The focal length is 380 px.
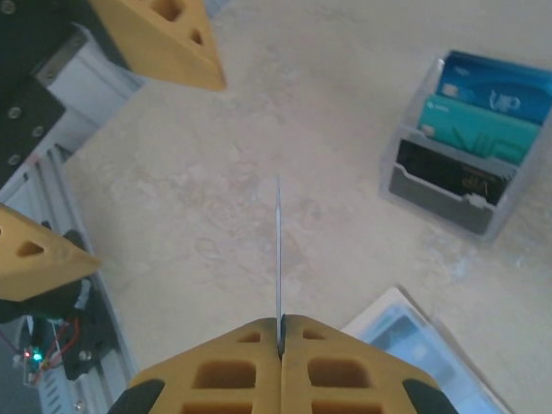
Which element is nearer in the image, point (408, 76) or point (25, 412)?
point (408, 76)

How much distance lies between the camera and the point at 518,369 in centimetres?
26.6

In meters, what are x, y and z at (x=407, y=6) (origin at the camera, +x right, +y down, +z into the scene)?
(0.157, -0.240, 0.445)

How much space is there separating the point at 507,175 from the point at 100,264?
0.272m

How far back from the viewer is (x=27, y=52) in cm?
15.1

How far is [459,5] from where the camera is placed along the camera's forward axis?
413 mm

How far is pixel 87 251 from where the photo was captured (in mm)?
521

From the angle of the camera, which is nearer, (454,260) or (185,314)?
(454,260)

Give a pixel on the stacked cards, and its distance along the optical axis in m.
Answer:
(482, 133), 0.291 m

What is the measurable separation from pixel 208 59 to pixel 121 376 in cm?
39.2

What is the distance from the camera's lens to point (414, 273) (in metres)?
0.323

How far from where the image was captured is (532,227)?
0.296 meters

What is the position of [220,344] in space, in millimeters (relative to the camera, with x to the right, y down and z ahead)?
(-11, 27, 77)

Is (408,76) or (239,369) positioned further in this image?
(408,76)

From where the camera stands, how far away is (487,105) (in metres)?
0.297

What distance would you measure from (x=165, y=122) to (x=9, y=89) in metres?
0.420

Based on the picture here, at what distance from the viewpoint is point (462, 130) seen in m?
0.302

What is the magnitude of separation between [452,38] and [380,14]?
0.103 m
